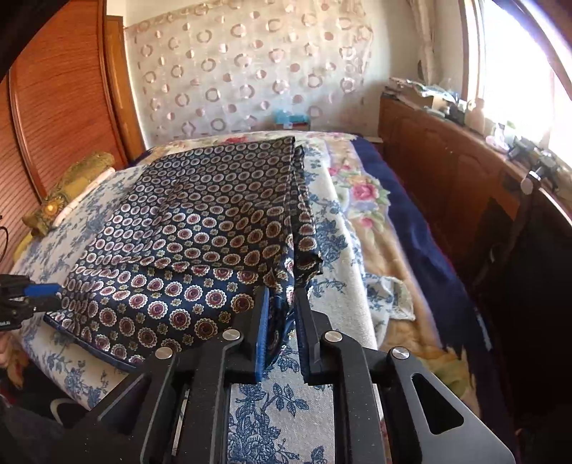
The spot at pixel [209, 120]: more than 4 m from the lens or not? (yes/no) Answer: No.
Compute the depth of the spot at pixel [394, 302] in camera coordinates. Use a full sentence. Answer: The spot at pixel [394, 302] sits 0.41 m from the camera.
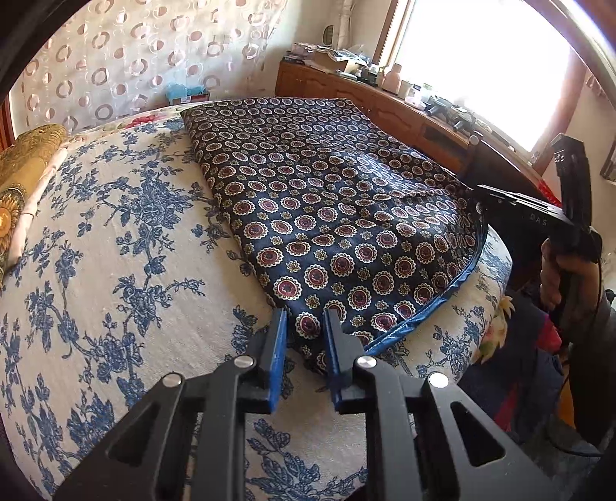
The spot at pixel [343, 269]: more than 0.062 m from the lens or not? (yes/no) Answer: Yes.
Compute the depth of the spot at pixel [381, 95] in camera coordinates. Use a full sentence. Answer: The spot at pixel [381, 95] sits 1.15 m from the camera.
